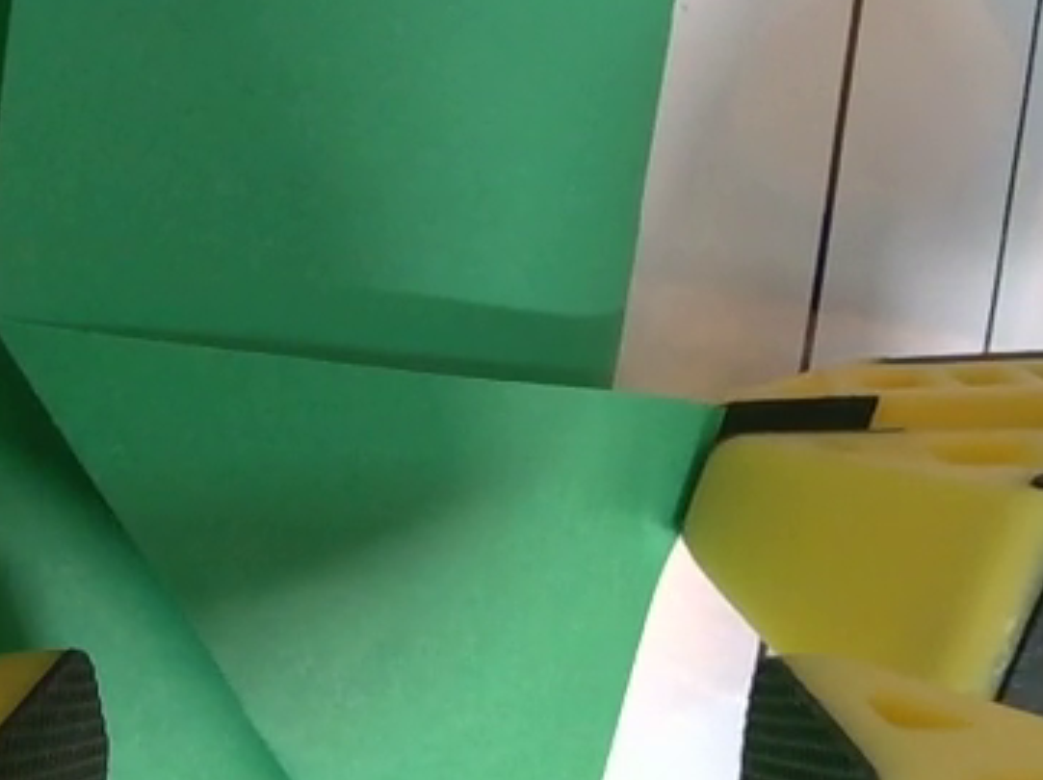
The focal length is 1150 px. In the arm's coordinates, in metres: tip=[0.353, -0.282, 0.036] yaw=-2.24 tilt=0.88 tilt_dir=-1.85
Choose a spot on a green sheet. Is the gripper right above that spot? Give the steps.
Green sheet: at (359, 585)
Where the gripper would land: (275, 636)
Gap right in the image ≈ 0.010 m
Gap up in the image ≈ 0.002 m
Image right, in the arm's axes = (cos(yaw), sin(yaw)) = (cos(-2.24), sin(-2.24)) = (-0.620, -0.784)
Image up, in the arm's axes = (-sin(yaw), cos(yaw)) = (0.784, -0.620)
Move = gap right * image right + gap up * image up = 0.010 * (-0.620, -0.784) + 0.002 * (0.784, -0.620) = (-0.005, -0.009) m
Target = tip + move = (0.353, -0.282) + (-0.005, -0.009) = (0.348, -0.291) m
Distance to move = sqrt((-0.005)^2 + (-0.009)^2) = 0.010 m
Lined up (within 0.02 m)? 0.010 < 0.02, so yes
